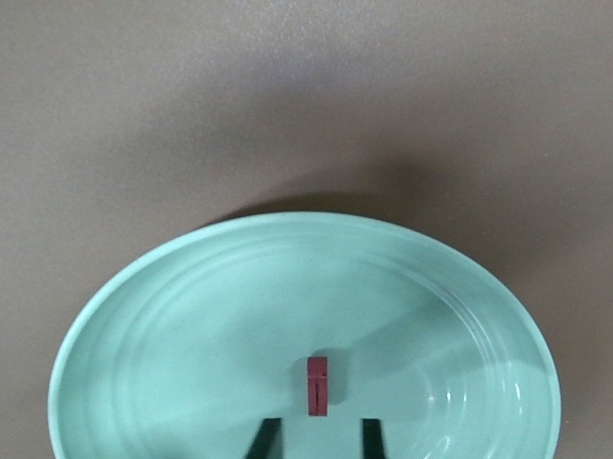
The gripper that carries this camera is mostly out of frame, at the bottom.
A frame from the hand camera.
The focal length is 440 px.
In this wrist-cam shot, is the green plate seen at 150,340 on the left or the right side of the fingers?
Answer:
Should be left.
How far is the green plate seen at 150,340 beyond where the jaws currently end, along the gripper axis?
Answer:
1.0 cm forward.
